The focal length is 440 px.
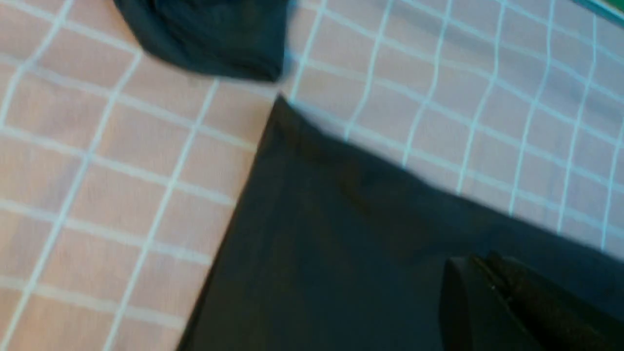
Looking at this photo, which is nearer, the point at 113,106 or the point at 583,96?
the point at 113,106

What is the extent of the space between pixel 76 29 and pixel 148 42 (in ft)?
0.132

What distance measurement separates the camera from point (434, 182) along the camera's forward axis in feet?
1.044

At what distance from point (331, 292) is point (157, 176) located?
12.8cm

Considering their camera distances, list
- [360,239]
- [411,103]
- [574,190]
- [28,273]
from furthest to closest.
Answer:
[574,190]
[411,103]
[360,239]
[28,273]

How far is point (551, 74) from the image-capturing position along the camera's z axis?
0.368 m

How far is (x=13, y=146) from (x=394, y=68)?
0.243 metres

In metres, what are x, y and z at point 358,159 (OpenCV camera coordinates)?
(0.031, -0.015, 0.300)

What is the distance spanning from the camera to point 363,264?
290 mm

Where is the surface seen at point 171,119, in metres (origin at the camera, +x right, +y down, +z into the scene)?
(-0.086, -0.037, 0.266)

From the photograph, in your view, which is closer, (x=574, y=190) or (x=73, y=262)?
(x=73, y=262)

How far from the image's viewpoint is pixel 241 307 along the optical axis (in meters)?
0.263

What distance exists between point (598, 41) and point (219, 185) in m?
0.357

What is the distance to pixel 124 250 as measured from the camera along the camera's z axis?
0.247 meters

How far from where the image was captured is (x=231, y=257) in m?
0.265

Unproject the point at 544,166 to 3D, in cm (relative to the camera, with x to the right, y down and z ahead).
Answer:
(18.4, -1.2, 35.3)

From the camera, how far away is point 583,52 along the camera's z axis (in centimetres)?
38.3

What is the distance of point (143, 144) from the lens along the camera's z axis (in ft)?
0.849

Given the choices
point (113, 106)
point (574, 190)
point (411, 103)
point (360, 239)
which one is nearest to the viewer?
point (113, 106)

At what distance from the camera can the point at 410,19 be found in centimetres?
33.1

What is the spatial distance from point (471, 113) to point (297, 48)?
0.143 m

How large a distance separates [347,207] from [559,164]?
0.190 meters

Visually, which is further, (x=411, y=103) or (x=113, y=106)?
(x=411, y=103)
